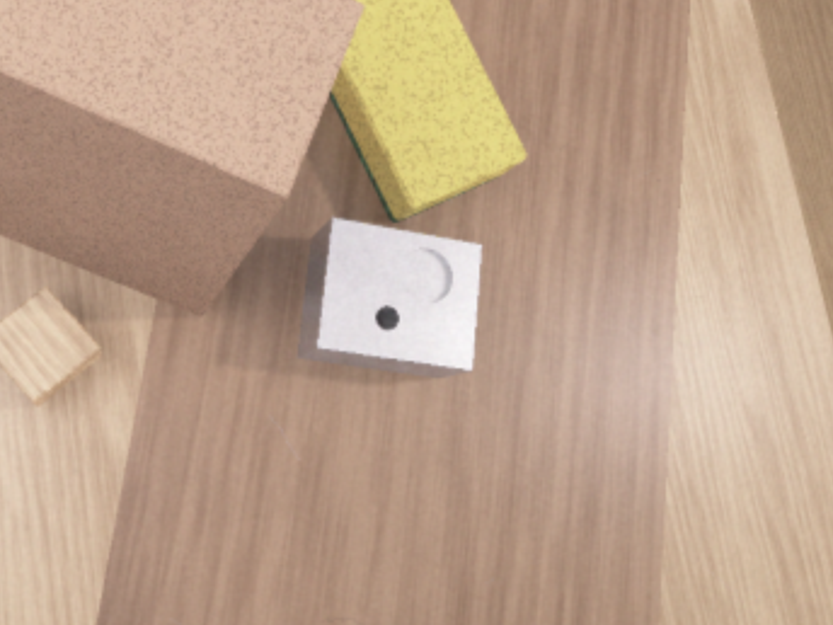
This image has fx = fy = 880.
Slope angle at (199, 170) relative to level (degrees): 89
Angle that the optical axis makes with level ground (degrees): 68
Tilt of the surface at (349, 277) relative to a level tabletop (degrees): 0
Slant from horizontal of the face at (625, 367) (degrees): 0
